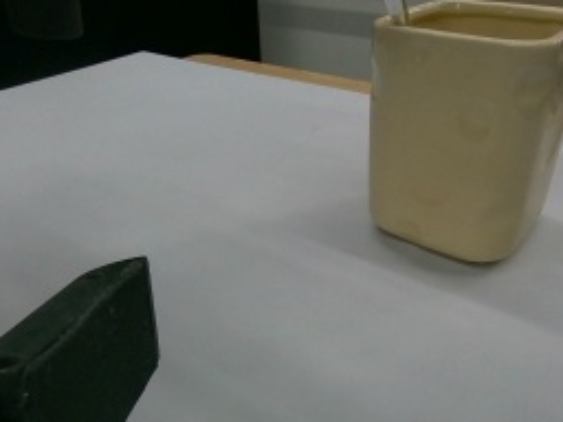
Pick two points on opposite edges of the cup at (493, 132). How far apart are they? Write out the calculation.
Physical span ~ 9.0 cm
Edges: (370, 120), (560, 139)
Apparent span = sqrt((560 - 370)**2 + (139 - 120)**2) = 191 px
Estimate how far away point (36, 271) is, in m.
0.250
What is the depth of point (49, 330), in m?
0.063
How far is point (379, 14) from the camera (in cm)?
148.9
